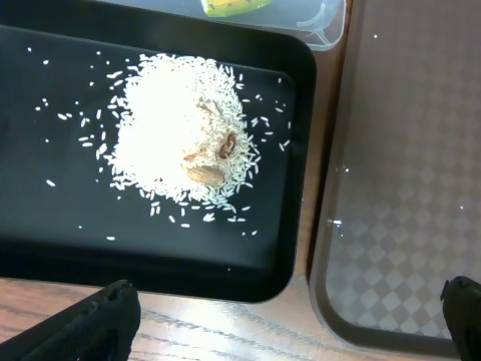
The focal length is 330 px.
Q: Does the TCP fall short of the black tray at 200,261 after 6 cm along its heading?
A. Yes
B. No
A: A
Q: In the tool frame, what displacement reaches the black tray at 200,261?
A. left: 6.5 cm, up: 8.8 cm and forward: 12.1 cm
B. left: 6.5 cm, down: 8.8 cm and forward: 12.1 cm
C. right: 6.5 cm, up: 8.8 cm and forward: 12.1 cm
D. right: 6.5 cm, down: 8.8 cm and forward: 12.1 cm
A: B
